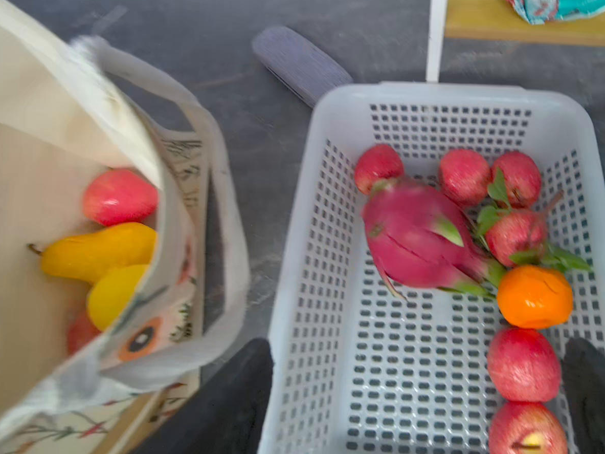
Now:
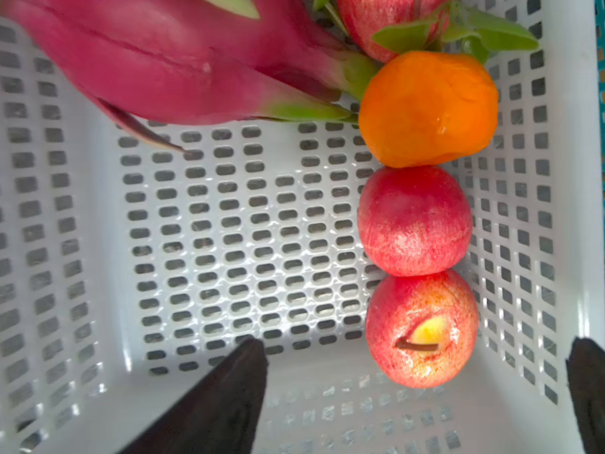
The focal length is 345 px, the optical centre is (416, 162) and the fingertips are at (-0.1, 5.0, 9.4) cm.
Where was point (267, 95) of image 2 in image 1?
[454, 277]
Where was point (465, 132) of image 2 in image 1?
[553, 309]
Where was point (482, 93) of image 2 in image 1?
[562, 289]
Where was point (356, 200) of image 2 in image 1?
[483, 348]
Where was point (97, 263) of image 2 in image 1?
[341, 359]
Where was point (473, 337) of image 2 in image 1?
out of view
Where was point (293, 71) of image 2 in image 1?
[465, 267]
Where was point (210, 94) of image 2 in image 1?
[433, 274]
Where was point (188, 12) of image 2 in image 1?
[437, 241]
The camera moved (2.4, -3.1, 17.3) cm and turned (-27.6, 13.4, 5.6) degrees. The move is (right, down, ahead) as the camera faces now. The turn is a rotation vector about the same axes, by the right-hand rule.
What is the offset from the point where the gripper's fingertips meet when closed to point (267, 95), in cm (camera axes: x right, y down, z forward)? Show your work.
In image 1: (454, 277)
Lens distortion: small
Without the rotation = (454, 277) rotated by (27.6, -13.4, -5.6) degrees = (374, 106)
Shift in x = 374 - 267 = 107 px
Pixels from centre = 374 - 416 = -42 px
Depth = (focal length · move right - pixels from centre · move ahead) / shift = (345 · 2.4 - (-42) · 17.3) / 107 = (828 - (-726.6)) / 107 = 1554.6 / 107 = 14.5 cm
Right of the camera ≈ -6.3 cm
Down from the camera ≈ -2.6 cm
Offset = (right, down, depth) - fingertips = (-6.3, -2.6, 14.5) - (-0.1, 5.0, 9.4) = (-6.2, -7.6, 5.1) cm
Between the fingers? no
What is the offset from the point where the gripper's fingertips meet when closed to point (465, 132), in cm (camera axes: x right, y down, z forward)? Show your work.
In image 1: (553, 309)
Lens distortion: small
Without the rotation = (553, 309) rotated by (27.6, -13.4, -5.6) degrees = (463, 123)
Shift in y = 123 - 132 = -9 px, too small to triangulate
Estimated depth ≈ 14.2 cm
Right of the camera = (x - centre x) · depth / focal length = (465 - 416) · 14.2 / 345 = 2.0 cm
Down from the camera = (y - centre y) · depth / focal length = (132 - 162) · 14.2 / 345 = -1.2 cm
Offset = (right, down, depth) - fingertips = (2.0, -1.2, 14.2) - (-0.1, 5.0, 9.4) = (2.1, -6.2, 4.8) cm
Between the fingers? no
